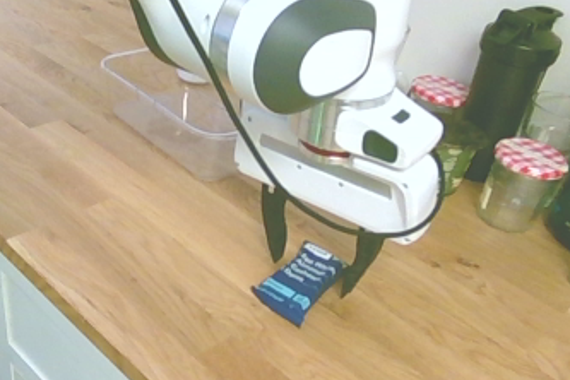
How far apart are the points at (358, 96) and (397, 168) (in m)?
0.066
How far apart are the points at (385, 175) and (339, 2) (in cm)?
16.0
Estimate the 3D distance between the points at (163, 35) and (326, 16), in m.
0.134
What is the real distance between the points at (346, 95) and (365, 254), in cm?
16.4
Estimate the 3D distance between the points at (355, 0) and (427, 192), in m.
0.178
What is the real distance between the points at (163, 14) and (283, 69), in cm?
11.7
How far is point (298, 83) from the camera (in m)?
0.452
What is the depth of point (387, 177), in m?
0.556
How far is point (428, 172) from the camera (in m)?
0.553
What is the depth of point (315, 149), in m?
0.580
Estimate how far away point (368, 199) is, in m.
0.583
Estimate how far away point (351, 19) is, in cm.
45.0
